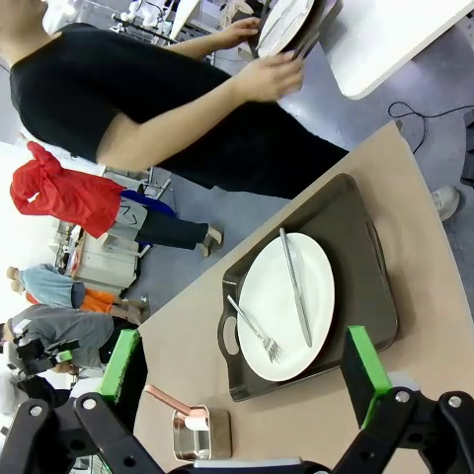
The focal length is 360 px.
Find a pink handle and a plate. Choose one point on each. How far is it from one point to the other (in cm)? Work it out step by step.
Pink handle: pixel (174, 404), depth ≈ 70.8 cm
Plate: pixel (266, 300), depth ≈ 66.3 cm
Offset across the image ≈ 30.7 cm
Depth offset = 70.8 − 66.3 = 4.5 cm
Distance = √(offset across the image² + depth offset²) = √(30.7² + 4.5²) = 31.0 cm
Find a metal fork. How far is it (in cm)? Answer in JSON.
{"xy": [271, 346], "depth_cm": 61.6}
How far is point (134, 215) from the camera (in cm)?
253.7
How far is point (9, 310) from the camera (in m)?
4.167
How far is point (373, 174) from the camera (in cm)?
54.4
